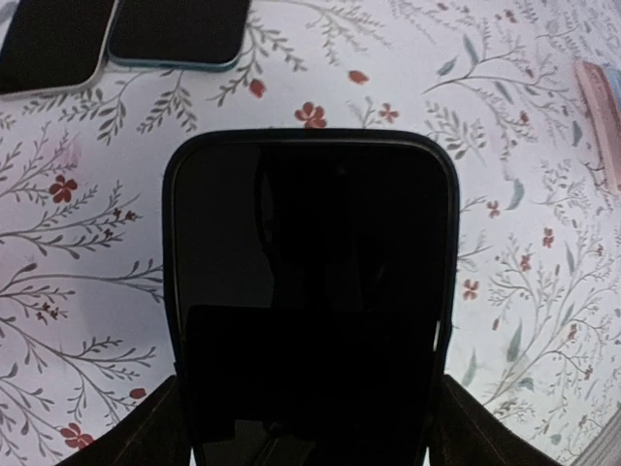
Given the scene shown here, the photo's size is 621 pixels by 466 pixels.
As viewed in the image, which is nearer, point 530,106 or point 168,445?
point 168,445

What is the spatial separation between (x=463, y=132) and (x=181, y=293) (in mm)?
186

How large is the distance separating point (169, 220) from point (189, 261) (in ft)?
0.039

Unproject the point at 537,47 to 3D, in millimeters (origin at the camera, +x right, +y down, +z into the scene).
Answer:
(215, -170, 226)

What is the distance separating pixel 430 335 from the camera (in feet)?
0.269

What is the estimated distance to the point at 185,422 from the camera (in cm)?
8.4

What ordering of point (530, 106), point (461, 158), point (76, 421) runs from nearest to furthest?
1. point (76, 421)
2. point (461, 158)
3. point (530, 106)

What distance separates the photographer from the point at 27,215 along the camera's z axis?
0.120 meters

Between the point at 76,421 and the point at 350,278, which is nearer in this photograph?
the point at 350,278

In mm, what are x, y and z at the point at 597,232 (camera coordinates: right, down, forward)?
(277, 4, 233)

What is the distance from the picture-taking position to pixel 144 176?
0.452ft

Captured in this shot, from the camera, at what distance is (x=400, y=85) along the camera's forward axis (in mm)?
177

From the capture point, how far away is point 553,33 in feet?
0.790

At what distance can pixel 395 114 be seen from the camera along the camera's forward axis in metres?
0.174

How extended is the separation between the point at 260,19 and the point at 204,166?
125mm

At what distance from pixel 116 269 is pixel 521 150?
0.866 ft

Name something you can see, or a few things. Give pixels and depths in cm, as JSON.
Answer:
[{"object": "dark case", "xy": [310, 291], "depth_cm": 8.2}]

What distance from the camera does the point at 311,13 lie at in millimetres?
165
